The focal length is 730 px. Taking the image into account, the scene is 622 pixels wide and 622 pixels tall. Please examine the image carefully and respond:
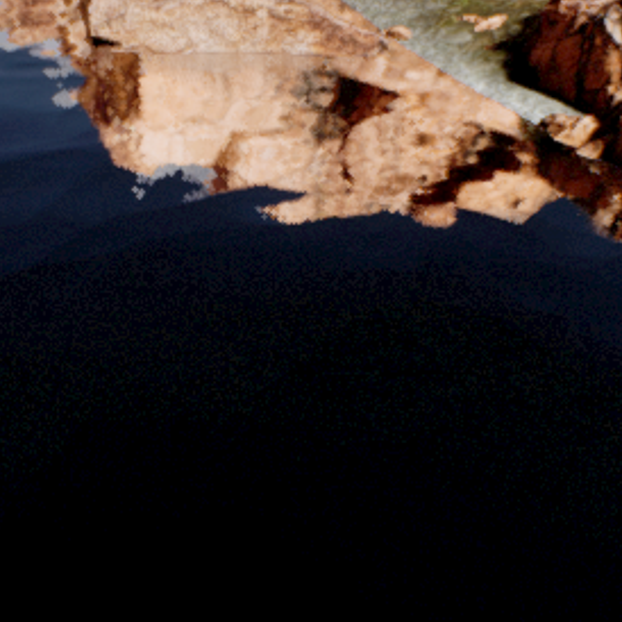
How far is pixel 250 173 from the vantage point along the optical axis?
64.5 feet

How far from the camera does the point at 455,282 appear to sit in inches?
636

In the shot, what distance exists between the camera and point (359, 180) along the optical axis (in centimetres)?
2009

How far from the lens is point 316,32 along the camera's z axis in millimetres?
30315

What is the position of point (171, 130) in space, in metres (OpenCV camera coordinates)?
(-4.33, -5.60, 21.49)

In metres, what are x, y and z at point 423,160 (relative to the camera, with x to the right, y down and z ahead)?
(3.25, -4.61, 21.88)

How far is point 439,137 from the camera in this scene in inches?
933

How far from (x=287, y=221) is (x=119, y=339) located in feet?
19.8

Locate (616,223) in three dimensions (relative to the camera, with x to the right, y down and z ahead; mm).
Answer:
(7753, -2385, 19665)

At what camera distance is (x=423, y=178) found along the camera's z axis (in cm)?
2070

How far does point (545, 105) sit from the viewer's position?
26.7 metres

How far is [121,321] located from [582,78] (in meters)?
20.0

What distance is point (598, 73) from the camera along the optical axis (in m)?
25.5

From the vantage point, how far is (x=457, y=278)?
1632cm

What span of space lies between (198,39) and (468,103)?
11.1 metres
